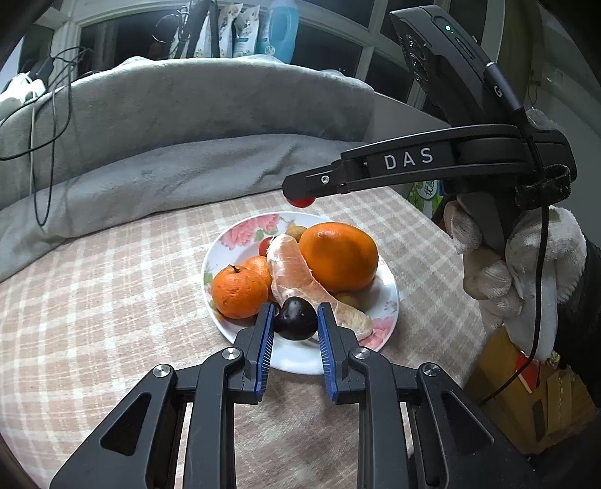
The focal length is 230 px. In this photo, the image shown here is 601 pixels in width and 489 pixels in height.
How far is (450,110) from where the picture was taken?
0.304ft

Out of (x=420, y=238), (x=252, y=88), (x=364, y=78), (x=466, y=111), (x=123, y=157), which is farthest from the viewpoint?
(x=364, y=78)

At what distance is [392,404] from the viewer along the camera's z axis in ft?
0.175

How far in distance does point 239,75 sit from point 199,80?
0.184 feet

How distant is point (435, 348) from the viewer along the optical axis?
0.193 meters

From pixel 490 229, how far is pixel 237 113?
33.1cm

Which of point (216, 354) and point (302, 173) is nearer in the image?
point (216, 354)

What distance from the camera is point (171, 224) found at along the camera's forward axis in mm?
258

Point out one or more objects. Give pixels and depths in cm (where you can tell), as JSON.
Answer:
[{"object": "peeled pomelo segment", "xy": [300, 274], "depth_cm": 17.7}, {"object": "red cherry tomato", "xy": [300, 202]}, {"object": "small mandarin", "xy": [240, 293], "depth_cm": 14.6}, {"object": "floral white plate", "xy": [240, 240], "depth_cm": 22.5}, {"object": "cardboard box", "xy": [559, 401]}, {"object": "dark plum", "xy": [295, 318], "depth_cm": 11.5}]

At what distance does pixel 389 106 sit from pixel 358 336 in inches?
19.86

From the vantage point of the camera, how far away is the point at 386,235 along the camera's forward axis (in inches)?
12.70

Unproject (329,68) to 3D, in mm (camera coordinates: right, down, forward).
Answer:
(193, -1040, 1018)

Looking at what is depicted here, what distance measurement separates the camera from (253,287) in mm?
151

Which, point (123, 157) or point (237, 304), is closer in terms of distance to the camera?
point (237, 304)

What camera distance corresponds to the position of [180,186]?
267mm

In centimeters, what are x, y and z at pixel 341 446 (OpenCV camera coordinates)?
(3.3, 14.4, 12.1)

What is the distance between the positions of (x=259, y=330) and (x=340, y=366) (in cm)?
4.0

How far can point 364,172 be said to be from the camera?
91 millimetres
